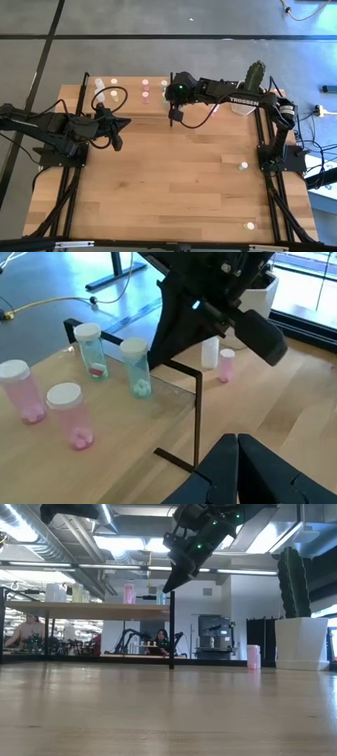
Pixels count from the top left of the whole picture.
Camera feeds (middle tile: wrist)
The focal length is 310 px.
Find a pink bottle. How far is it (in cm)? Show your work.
Position in the image: (226, 365)
Opposite edges: (224, 383), (227, 349)
Span in the image = sqrt((227 - 224)^2 + (383 - 349)^2) = 34 px
True span ≈ 6.8 cm
Depth = focal length * true span / span in the image = 310 * 6.8 / 34 = 62.0 cm
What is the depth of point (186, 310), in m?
0.291
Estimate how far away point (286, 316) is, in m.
0.777
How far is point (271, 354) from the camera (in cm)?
26.1
